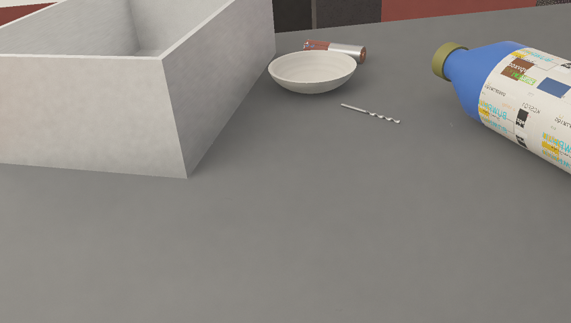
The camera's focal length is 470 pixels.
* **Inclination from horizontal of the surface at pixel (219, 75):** 90 degrees
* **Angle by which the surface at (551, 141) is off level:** 85 degrees
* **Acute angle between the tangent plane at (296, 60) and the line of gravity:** 33 degrees
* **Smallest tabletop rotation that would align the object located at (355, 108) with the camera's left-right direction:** 42 degrees
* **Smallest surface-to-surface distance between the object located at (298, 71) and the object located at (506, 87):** 7 cm
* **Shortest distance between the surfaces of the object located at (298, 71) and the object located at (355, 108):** 2 cm
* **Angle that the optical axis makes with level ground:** 33 degrees
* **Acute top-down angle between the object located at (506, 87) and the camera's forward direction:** 21 degrees
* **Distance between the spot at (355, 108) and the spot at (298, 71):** 9 cm
